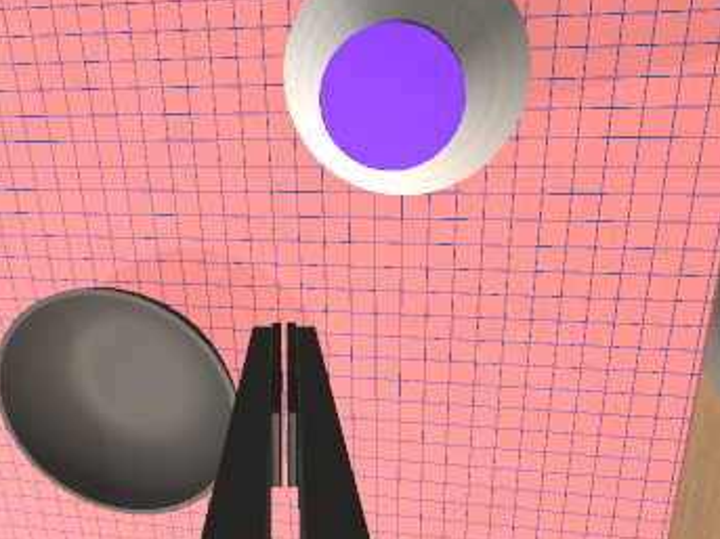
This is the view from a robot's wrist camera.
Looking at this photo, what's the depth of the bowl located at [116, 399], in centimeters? About 35.4 cm.
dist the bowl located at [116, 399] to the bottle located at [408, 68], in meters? approx 0.273 m
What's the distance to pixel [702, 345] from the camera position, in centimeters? Its depth is about 31.3 cm.
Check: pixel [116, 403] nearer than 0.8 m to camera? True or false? True
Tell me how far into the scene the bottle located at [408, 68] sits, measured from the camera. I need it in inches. Roughly 5.6 in.
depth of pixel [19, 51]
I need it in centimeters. Its depth is about 29.9 cm.
